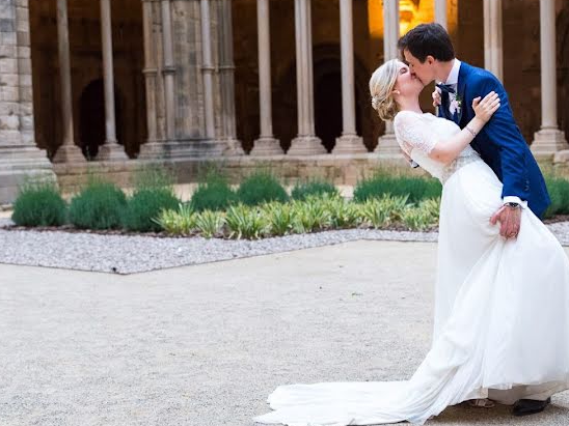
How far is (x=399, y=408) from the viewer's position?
11.8ft

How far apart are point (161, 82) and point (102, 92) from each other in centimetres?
546

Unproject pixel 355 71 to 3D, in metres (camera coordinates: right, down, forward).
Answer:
(1.36, -2.71, 21.78)

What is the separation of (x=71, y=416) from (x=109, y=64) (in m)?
13.9

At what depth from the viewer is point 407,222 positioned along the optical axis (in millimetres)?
10273

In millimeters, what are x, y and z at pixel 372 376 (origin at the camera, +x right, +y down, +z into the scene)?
(323, 605, 4229)

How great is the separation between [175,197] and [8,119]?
157 inches

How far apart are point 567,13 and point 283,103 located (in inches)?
238

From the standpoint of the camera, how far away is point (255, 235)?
9.73 meters

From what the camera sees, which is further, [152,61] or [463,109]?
[152,61]

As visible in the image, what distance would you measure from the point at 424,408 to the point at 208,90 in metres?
14.7

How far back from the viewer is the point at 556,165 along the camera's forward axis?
14262 millimetres

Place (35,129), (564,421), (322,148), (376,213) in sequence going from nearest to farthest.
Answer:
(564,421) < (376,213) < (322,148) < (35,129)

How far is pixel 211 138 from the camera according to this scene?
18.1 m

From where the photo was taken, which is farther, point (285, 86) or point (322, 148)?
point (285, 86)

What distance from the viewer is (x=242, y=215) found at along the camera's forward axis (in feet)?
32.6

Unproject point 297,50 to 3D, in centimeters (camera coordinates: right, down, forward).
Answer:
(20, -249, 1740)

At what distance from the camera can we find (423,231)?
989cm

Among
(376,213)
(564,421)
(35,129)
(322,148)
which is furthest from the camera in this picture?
(35,129)

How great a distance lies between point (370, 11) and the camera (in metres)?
20.4

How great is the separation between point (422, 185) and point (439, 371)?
810 cm

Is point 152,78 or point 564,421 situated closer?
point 564,421

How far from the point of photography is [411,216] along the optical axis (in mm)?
10202
